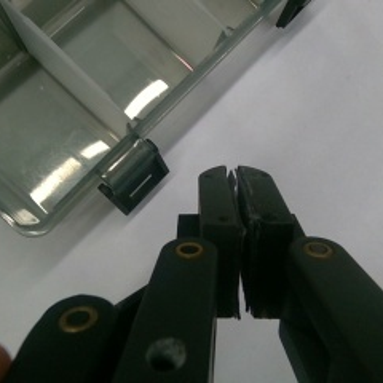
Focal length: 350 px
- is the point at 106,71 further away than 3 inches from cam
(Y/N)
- Y
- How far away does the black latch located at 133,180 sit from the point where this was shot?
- 5.4 inches
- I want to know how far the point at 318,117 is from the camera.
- 7.0 inches
